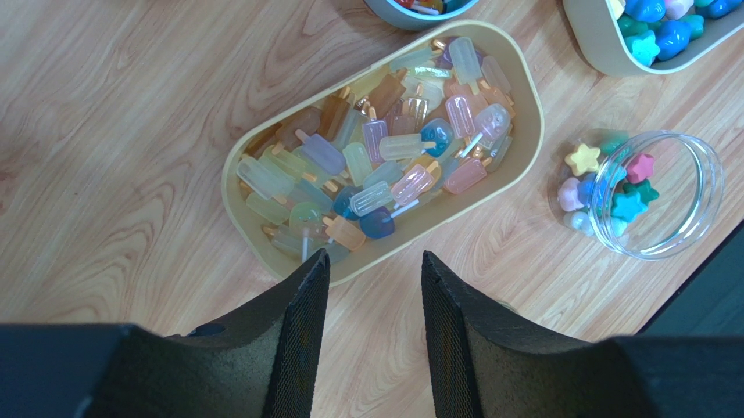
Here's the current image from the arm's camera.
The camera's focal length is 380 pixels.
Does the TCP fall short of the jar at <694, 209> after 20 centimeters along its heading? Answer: Nope.
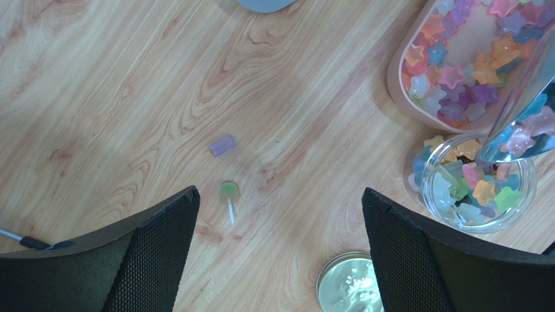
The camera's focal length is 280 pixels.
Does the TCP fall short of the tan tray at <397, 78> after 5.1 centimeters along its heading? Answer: Yep.
